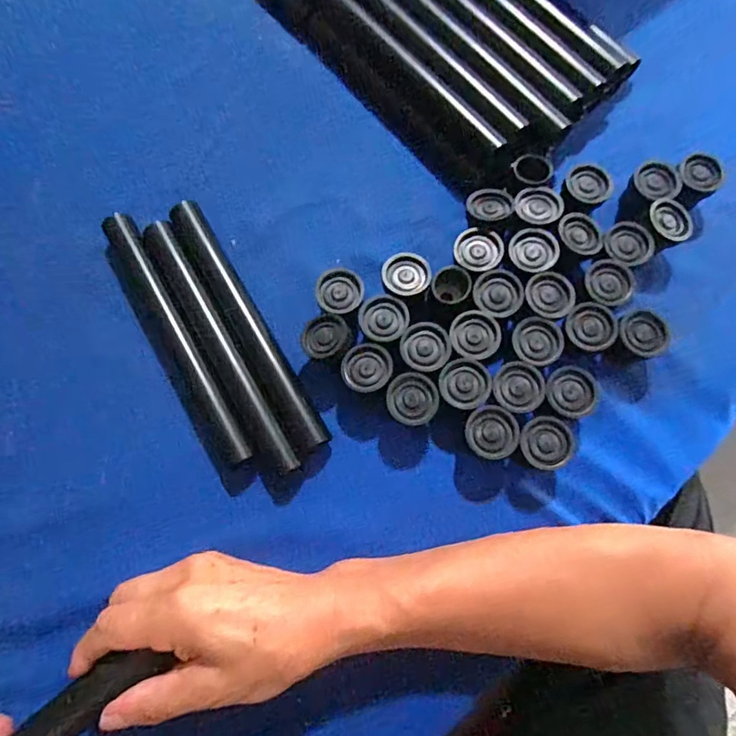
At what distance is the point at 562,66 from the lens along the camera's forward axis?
404 millimetres

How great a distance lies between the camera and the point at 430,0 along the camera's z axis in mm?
424

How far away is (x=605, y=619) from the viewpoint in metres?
0.274

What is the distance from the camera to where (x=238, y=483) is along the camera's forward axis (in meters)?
0.358

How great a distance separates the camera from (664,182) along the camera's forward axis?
387 mm

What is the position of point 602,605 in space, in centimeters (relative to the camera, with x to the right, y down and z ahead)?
(12.8, 13.0, 27.5)

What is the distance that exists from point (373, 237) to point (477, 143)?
0.353ft

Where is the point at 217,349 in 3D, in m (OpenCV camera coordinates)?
(-0.110, -0.014, 0.370)

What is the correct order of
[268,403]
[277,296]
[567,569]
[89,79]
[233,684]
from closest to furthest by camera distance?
[233,684] → [567,569] → [268,403] → [277,296] → [89,79]

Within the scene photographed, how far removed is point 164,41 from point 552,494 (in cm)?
50.8

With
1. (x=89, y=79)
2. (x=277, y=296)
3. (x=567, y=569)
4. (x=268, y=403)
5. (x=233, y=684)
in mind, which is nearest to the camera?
(x=233, y=684)

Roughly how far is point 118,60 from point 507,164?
1.176 feet

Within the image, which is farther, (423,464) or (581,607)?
(423,464)

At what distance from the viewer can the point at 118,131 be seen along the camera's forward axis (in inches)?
16.99

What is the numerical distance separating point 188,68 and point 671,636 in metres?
0.553

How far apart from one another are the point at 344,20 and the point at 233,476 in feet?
1.269

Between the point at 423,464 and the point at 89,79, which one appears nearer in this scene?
the point at 423,464

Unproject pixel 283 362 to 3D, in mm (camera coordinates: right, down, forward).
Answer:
(-62, -4, 369)

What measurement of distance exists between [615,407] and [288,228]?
0.964ft

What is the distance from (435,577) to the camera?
0.288 meters

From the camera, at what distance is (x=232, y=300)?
380 millimetres

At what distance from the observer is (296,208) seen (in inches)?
16.81

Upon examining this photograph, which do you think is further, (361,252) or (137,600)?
(361,252)
